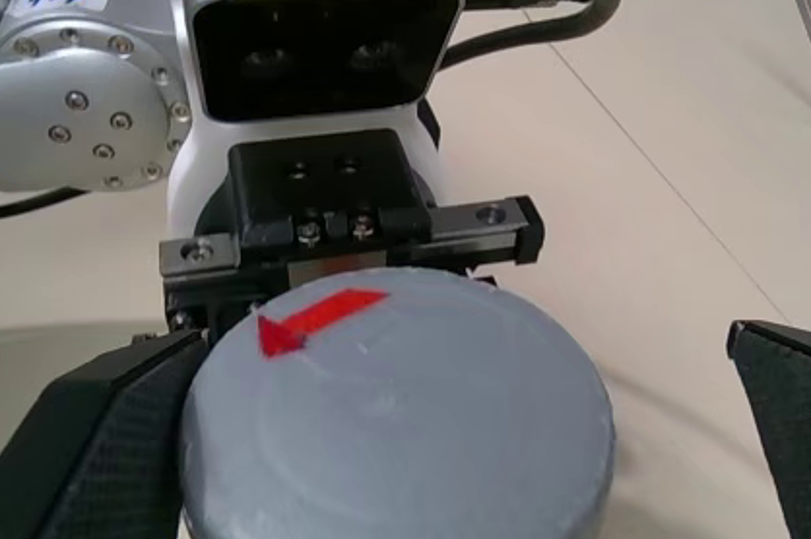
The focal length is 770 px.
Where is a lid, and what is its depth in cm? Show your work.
Location: (398, 458)
Opposite edges: (183, 462), (612, 462)
Apparent size = 612 − 183 = 429 px
Real size ≈ 4.6 cm
Distance from the camera = focal length × real size ÷ apparent size = 770 × 4.6 ÷ 429 = 8.3 cm
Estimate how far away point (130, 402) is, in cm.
7.4
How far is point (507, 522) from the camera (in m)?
0.074
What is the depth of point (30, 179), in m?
0.226
